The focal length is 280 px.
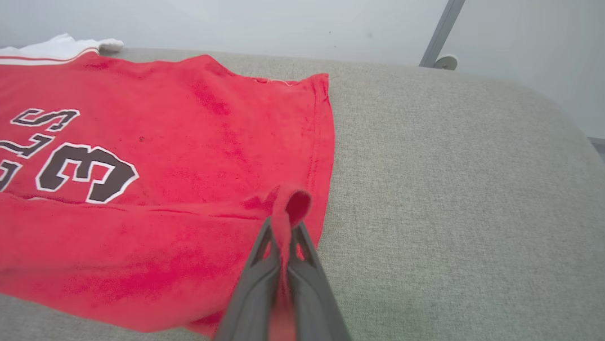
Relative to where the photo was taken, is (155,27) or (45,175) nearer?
(45,175)

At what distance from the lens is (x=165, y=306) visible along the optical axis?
0.139m

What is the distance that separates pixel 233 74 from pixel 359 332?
25.0 cm

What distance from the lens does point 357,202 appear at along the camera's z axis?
0.719 feet

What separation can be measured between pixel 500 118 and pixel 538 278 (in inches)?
6.93

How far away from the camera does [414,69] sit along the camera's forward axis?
35.3 centimetres

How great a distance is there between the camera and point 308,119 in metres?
0.258

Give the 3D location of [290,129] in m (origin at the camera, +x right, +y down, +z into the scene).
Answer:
(-0.012, -0.037, 0.250)

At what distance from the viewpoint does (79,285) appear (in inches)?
5.62

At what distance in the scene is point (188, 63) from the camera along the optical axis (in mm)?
280

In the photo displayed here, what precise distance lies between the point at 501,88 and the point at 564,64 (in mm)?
351

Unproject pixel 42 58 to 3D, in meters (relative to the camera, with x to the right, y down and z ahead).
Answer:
(-0.293, -0.127, 0.283)

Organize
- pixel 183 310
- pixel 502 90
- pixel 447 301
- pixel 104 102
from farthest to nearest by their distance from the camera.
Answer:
pixel 502 90 > pixel 104 102 > pixel 447 301 > pixel 183 310

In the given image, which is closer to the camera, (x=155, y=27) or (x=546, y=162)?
(x=546, y=162)

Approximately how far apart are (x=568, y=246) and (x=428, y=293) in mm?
129

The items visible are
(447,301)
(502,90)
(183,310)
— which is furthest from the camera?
(502,90)

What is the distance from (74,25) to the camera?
0.438 metres

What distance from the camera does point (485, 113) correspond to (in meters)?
0.312

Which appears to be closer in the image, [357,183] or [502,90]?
[357,183]

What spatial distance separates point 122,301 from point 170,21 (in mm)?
457

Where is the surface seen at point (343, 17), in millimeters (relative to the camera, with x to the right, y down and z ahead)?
(65, -244, 453)

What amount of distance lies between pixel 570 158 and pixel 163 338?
38.6 centimetres

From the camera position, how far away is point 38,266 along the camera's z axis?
143mm
